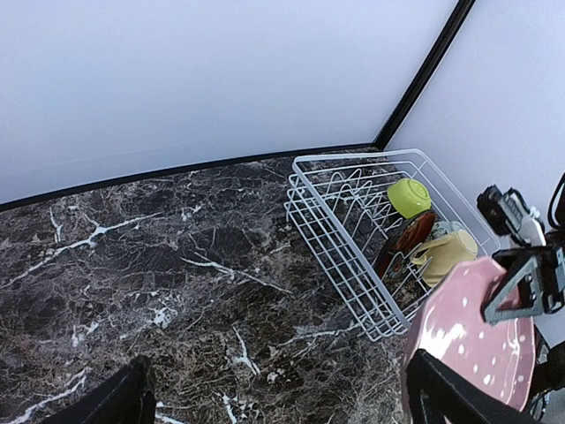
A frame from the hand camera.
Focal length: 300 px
Question: How much distance separates the camera from the spot at pixel (400, 411)? Use a full sentence.
Answer: The spot at pixel (400, 411) lies at roughly 35.5 cm from the camera.

Question: distance camera the lime-green bowl
Use a full sentence.
Answer: The lime-green bowl is at a depth of 61.2 cm.

